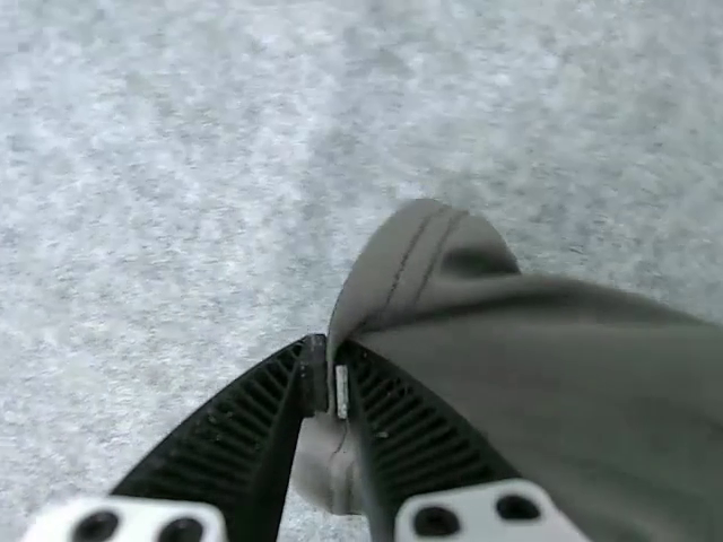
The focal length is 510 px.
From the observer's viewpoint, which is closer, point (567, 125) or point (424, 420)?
point (424, 420)

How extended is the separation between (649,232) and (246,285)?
5.71 inches

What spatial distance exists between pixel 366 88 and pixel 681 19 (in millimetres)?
106

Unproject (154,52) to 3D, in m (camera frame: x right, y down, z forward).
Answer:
(-0.064, -0.070, 0.171)

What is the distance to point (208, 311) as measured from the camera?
188 mm

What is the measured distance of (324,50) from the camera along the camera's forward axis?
0.171 meters

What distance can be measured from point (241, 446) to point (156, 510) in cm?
2.0

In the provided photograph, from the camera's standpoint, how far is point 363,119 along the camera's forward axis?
17.6 centimetres

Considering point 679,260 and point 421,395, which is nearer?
point 421,395

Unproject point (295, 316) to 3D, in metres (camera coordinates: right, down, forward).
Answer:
(-0.020, 0.019, 0.188)

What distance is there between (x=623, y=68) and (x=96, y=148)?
180 mm

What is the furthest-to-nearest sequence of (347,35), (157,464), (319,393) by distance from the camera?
(347,35)
(319,393)
(157,464)

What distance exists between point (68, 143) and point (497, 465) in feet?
0.558

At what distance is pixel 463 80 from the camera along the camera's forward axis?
0.173m

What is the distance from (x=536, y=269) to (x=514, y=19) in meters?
0.084

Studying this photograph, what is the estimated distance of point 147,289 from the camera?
0.188 meters

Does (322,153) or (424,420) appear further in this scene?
(322,153)

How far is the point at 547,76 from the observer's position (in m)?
0.172

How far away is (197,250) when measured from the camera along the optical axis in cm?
18.4

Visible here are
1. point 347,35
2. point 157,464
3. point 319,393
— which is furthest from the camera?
point 347,35

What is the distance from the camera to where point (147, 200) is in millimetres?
182

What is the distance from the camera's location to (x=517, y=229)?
0.184m

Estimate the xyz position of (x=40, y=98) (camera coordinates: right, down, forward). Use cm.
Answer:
(-10.4, -5.6, 17.4)
